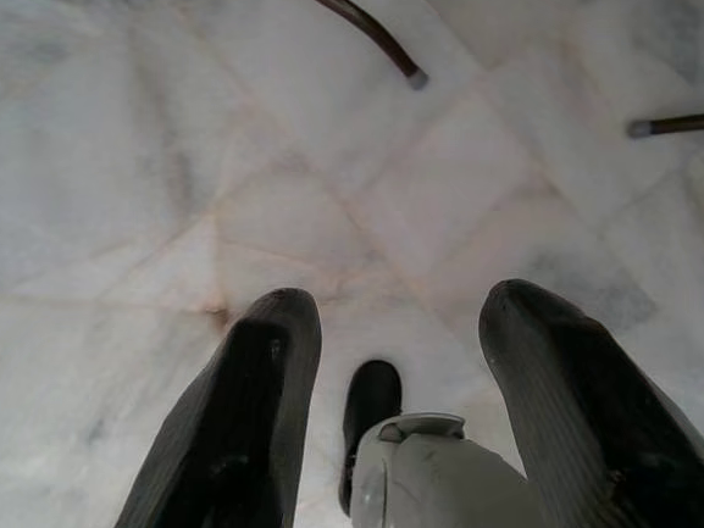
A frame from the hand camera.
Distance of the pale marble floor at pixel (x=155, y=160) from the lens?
67.5 centimetres
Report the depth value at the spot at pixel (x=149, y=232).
66.1 centimetres
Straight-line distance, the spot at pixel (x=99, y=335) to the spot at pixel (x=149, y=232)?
14.7 centimetres
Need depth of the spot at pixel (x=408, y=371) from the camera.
64.4 centimetres
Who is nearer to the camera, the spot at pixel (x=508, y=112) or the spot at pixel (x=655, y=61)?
the spot at pixel (x=508, y=112)
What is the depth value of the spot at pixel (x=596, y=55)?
79.5 centimetres
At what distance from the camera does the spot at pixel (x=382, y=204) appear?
67.3 centimetres
